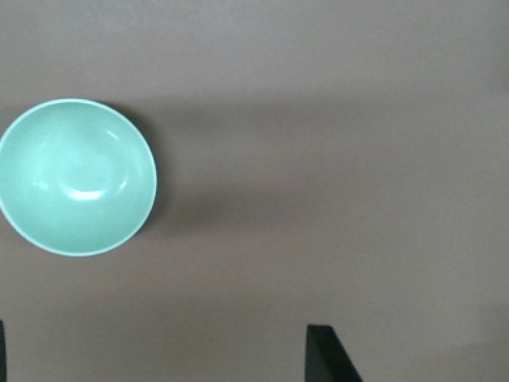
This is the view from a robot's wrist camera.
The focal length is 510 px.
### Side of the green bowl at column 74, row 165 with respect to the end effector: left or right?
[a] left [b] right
a

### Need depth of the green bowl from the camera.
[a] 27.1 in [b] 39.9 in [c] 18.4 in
c

